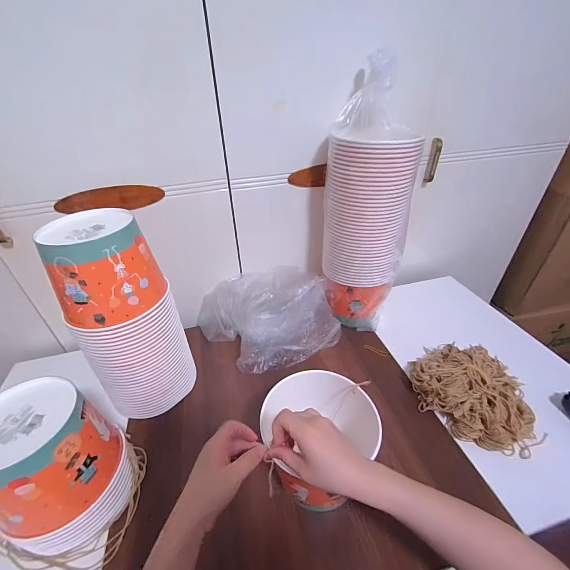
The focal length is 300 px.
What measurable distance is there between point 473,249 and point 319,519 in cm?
118.0

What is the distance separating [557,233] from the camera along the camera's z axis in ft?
2.992

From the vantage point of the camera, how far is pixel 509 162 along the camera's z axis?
1.009 m

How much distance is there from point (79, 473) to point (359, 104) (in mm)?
717

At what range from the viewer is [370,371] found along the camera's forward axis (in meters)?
0.643

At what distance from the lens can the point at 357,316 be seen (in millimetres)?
728

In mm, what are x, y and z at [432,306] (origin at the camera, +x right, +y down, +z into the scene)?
(512, 75, 1049)

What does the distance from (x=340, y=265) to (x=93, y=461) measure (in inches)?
21.12

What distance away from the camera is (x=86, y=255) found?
404 mm

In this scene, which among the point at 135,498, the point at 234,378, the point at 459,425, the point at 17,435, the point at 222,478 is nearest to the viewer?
the point at 222,478

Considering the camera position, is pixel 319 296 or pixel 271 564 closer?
pixel 271 564

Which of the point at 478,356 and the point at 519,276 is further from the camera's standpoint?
the point at 519,276

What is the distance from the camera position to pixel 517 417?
51.7 centimetres

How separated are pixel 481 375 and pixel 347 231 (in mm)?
361

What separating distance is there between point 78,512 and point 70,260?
33.4 centimetres

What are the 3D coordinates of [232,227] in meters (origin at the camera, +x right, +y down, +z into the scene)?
(-0.122, -0.135, 0.710)

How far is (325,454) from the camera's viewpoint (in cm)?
32.0

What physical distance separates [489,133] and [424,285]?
568 mm

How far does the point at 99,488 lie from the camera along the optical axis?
1.370ft

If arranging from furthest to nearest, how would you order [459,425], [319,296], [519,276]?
[519,276]
[319,296]
[459,425]

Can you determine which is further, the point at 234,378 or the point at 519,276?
the point at 519,276

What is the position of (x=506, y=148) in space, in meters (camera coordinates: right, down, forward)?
(0.737, -0.454, 1.006)

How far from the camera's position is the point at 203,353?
0.704m
